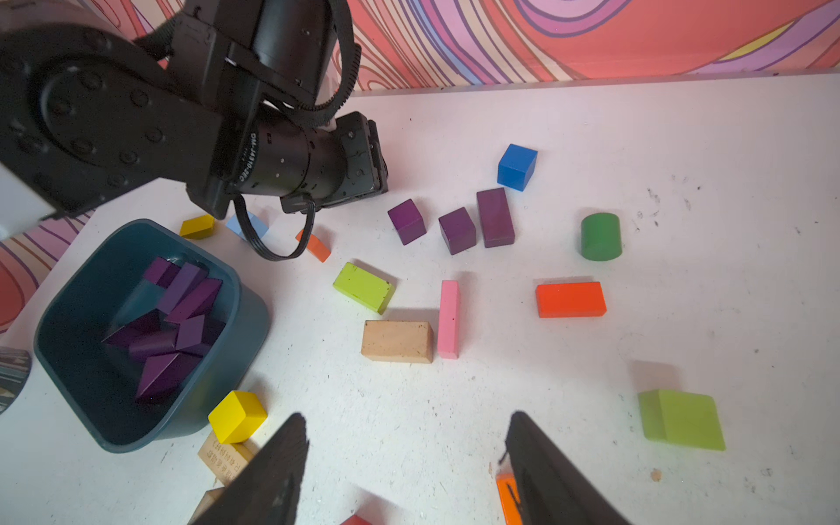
Rotate the picture so its right edge becomes the top. Is the yellow cube at 237,416 now below or above the blue cube at 517,162? Answer in JSON. Answer: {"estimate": "below"}
Would pushing the orange block at 573,299 to the left, as seen from the camera, move it toward the yellow cube at 237,416? Answer in JSON. Answer: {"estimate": "yes"}
Sweeping your gaze up the frame from its lower edge, which would you notice first, the orange block at 573,299 or the yellow cube at 237,416? Answer in JSON. Answer: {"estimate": "the yellow cube"}
If you swept your gaze across the photo from one side edge to the other, which edge, left or right, should you start from to reach the orange block at 573,299 as late as possible? Answer in JSON. Answer: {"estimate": "left"}
